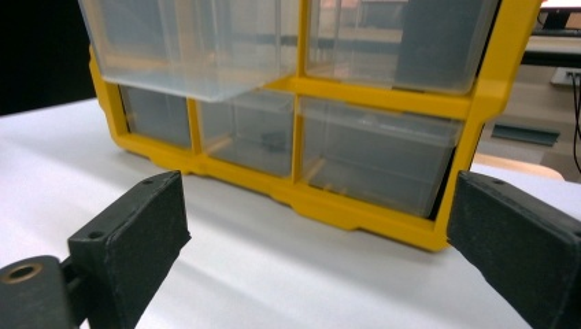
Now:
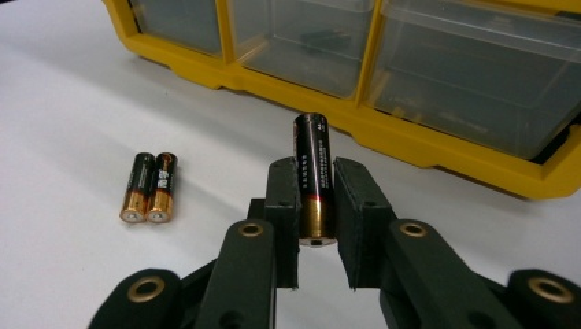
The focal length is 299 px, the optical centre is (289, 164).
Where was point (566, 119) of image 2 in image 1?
[438, 184]
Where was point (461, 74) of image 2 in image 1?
[362, 154]
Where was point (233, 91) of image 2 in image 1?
[200, 176]
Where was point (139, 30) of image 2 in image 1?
[128, 131]
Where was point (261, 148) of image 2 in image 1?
[215, 218]
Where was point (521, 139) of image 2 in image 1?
[416, 201]
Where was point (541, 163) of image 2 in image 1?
[433, 220]
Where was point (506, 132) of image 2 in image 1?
[404, 197]
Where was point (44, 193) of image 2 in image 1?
[15, 257]
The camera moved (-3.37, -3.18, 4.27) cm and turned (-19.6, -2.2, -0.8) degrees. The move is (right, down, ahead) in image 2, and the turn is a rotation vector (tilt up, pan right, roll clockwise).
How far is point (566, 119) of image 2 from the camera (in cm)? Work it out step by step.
Match in image 1: (438, 184)
Lens distortion: small
Without the rotation = (438, 184) rotated by (19.6, 2.2, 0.8) degrees = (459, 81)
Parallax in x = 459 - 566 = -107 px
Pixels from centre = 459 - 289 = 170 px
Depth = (focal length * move right - pixels from centre * move ahead) / parallax = (299 * (-3.37) - 170 * 4.27) / (-107) = (-1007.63 - 725.9) / (-107) = -1733.53 / (-107) = 16.2 cm
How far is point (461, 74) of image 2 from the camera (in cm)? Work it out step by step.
Match in image 1: (362, 154)
Lens distortion: small
Without the rotation = (362, 154) rotated by (19.6, 2.2, 0.8) degrees = (381, 47)
Parallax in x = 381 - 461 = -80 px
Pixels from centre = 381 - 289 = 92 px
Depth = (focal length * move right - pixels from centre * move ahead) / parallax = (299 * (-3.37) - 92 * 4.27) / (-80) = (-1007.63 - 392.84) / (-80) = -1400.47 / (-80) = 17.5 cm
